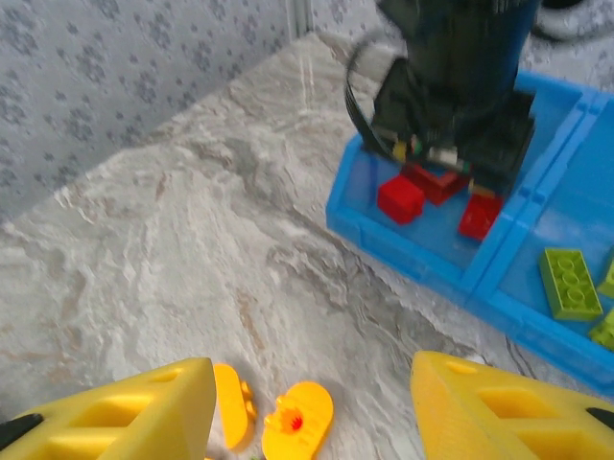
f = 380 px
### Distance from the end of the fingers to the green brick near column 566, row 277, please. I need it in inches. Round it. Reply in plain English.
The gap between the jaw tips and the green brick near column 566, row 277 is about 13 inches.

### Tell me if the blue bin near column 559, row 206 is further right than the fingers. Return a boolean.
true

